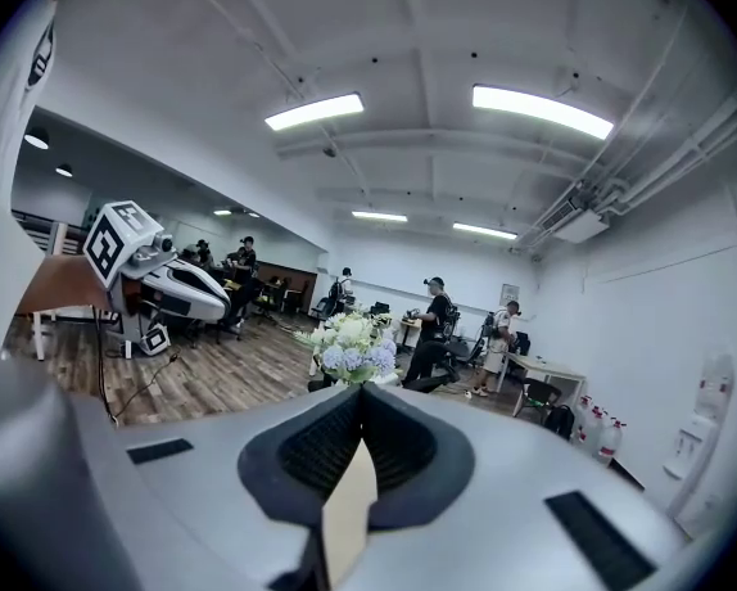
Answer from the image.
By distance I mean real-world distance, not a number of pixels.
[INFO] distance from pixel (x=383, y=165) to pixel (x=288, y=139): 1.71 m
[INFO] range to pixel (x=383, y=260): 4.75 m
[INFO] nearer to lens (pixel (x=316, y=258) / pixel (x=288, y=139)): pixel (x=288, y=139)
